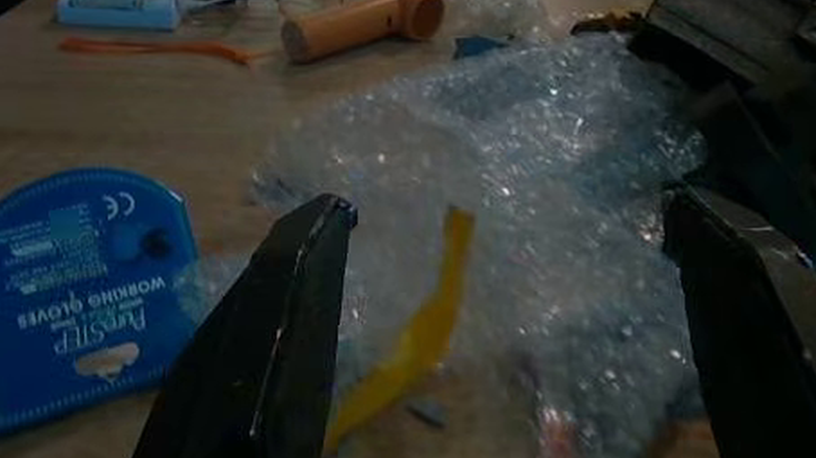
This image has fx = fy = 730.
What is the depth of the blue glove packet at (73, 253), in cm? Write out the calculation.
Actual span: about 7.9 cm
Edges: (62, 172), (96, 403)
Span in pixels = sqrt((96 - 62)^2 + (403 - 172)^2) = 233 px
Distance = focal length * actual span / span in pixels = 730 * 7.9 / 233 = 24.8 cm
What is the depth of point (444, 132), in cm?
25.7
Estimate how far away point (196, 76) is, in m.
0.454
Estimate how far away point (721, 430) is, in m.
0.087
